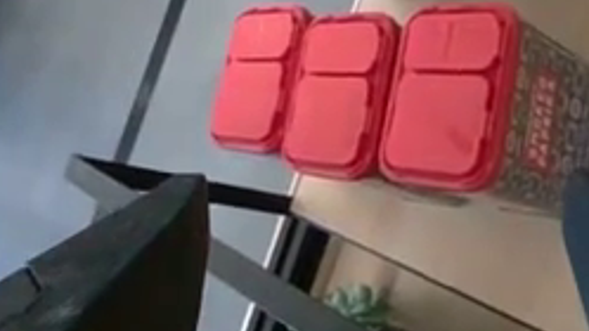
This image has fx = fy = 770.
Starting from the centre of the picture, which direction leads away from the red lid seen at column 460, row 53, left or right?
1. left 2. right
1. left
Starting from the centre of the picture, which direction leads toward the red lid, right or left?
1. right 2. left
1. right
